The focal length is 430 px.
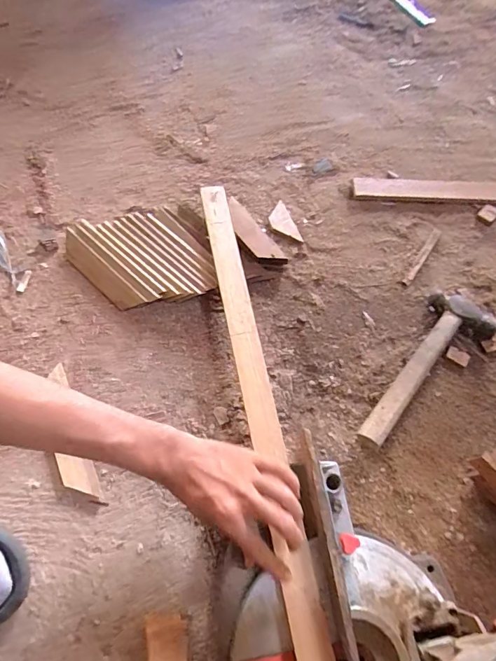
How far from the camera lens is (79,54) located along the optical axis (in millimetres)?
844

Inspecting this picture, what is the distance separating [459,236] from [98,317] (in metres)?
0.558

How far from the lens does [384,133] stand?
77.2 cm

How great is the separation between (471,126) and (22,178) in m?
0.797

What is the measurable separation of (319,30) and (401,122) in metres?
0.320

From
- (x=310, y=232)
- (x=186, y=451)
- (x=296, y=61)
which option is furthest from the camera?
(x=296, y=61)

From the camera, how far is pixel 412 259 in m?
0.653

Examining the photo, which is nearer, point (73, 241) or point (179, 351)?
point (179, 351)

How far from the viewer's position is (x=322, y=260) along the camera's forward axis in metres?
0.648

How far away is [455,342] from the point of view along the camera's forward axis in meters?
0.587

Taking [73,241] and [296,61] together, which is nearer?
[73,241]

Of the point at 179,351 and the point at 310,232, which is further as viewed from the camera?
the point at 310,232

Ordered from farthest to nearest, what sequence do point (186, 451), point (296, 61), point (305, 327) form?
point (296, 61)
point (305, 327)
point (186, 451)

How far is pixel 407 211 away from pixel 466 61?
0.474m

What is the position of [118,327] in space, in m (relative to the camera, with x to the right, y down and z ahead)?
(-0.176, -0.004, 0.587)

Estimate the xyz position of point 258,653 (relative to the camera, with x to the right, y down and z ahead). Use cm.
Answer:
(1.0, 30.4, 40.7)

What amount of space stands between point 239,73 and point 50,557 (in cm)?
84.0

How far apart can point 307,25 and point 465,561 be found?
1021 millimetres

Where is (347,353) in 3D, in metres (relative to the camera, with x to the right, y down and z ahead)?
(0.134, 0.031, 0.583)

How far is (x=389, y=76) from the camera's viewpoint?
871 mm

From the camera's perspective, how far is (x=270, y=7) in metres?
0.962

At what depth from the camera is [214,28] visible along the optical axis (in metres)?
0.883

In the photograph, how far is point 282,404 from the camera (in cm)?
55.0
